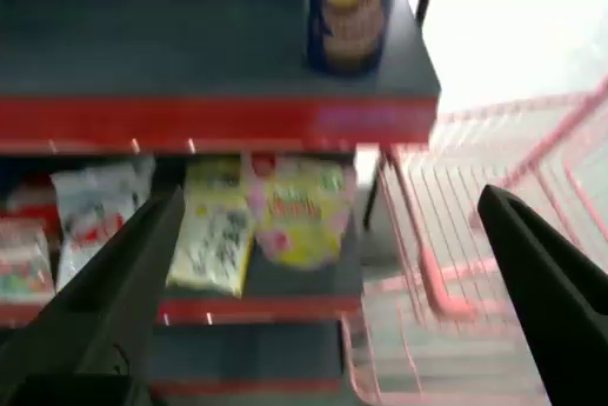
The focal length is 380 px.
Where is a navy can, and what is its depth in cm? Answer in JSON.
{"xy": [349, 28], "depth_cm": 26.5}
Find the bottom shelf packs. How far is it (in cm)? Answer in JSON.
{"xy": [219, 230], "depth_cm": 67.9}
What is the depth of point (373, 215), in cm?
129.4
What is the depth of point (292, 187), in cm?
56.4
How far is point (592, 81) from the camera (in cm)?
197.5
